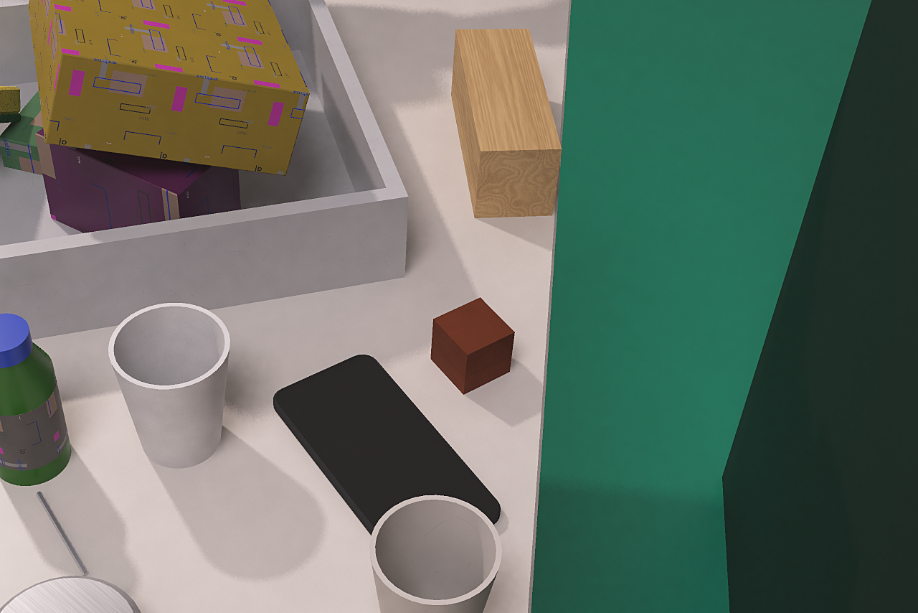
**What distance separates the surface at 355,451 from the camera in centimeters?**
roughly 84.7 centimetres

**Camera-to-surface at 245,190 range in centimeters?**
roughly 102.6 centimetres

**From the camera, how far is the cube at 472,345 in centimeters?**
roughly 87.7 centimetres

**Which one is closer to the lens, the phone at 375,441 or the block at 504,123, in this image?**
the phone

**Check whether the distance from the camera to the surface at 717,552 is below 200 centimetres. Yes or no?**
yes

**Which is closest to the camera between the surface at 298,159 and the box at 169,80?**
the box at 169,80

